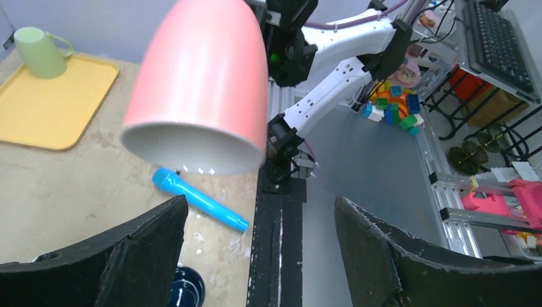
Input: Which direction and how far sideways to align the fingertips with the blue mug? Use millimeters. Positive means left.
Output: 149
